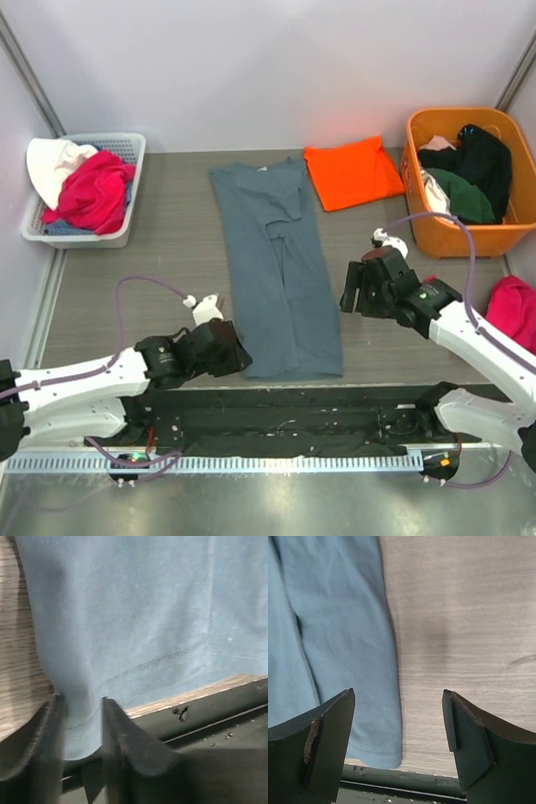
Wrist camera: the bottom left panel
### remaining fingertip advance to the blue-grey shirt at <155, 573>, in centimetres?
7.6 cm

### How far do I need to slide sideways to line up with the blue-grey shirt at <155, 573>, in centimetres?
right by 4.1 cm

